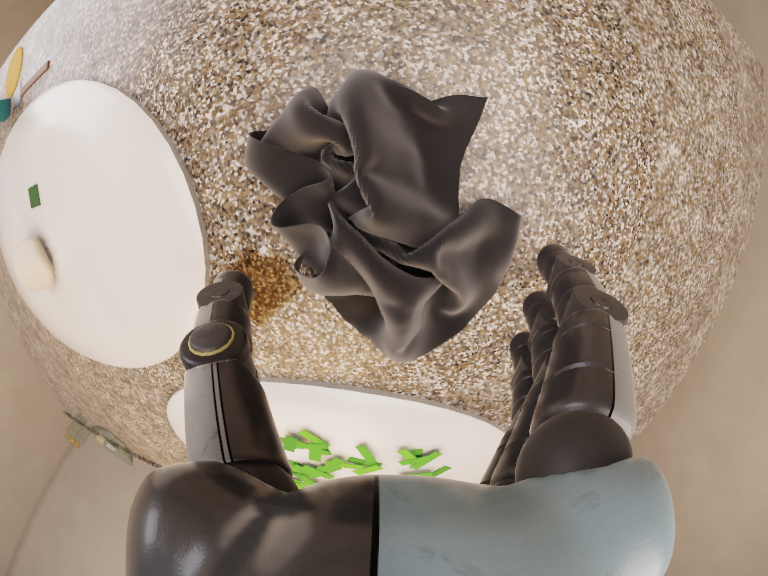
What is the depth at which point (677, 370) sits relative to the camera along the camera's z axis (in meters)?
0.464

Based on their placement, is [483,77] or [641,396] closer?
[483,77]

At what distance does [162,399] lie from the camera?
0.540m

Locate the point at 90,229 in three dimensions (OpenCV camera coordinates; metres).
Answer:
(-0.504, -0.101, 0.306)

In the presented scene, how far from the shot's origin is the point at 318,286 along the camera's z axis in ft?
0.936

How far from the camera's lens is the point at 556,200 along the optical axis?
30.5 centimetres

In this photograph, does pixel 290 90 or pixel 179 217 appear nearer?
pixel 290 90

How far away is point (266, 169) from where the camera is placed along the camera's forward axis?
0.276 metres

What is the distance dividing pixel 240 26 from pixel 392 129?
23.8 centimetres

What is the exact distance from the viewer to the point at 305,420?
480mm

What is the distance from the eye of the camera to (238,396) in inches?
2.95

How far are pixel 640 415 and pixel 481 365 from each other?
649 millimetres

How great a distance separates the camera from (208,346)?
88 millimetres

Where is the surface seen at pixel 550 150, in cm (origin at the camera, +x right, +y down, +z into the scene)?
(19.7, -16.3, 27.6)

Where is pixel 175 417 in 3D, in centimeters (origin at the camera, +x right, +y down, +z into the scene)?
(-51.9, 32.2, 53.8)

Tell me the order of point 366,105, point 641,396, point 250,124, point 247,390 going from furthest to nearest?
point 641,396
point 250,124
point 366,105
point 247,390

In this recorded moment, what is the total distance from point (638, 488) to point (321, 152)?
0.314 meters

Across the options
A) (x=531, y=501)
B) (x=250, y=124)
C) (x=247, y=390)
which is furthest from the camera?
(x=250, y=124)

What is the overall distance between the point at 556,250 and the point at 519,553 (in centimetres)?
14.4

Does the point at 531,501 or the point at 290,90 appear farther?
the point at 290,90

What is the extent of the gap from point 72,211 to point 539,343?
67.5cm

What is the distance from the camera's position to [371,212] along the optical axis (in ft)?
0.842

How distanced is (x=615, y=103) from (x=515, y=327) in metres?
0.354
